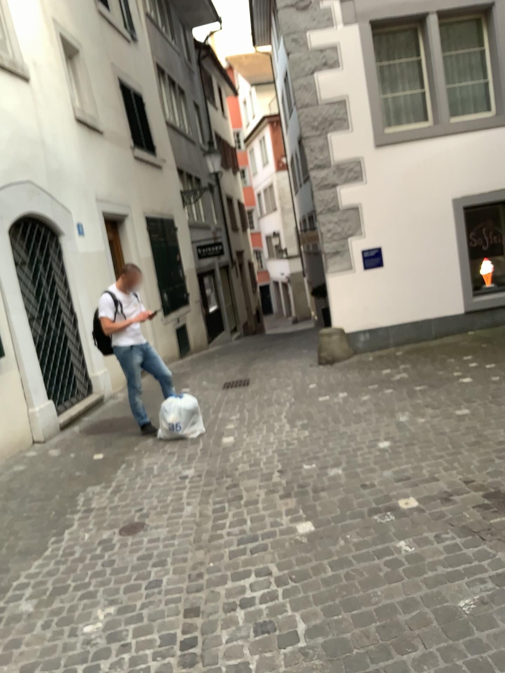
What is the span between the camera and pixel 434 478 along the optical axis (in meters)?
3.34

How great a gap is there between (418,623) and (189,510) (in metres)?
1.80

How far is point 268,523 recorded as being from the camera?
325 centimetres

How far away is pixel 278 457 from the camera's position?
14.1 feet

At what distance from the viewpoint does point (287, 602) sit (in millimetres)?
2498

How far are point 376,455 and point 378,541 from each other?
1150 millimetres

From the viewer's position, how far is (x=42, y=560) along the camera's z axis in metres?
3.29

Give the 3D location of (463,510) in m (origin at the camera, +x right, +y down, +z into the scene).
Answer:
(1.07, 0.90, 2.91)

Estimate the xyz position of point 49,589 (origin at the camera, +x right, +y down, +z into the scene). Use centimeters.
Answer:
(-106, 133, 296)

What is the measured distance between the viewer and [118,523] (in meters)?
3.63

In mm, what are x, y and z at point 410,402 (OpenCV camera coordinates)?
(1366, 590, 4953)

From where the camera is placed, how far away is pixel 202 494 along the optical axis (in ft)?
12.7

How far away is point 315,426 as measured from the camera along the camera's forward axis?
15.9 ft

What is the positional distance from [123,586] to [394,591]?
1358 mm

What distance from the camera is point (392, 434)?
4.26m
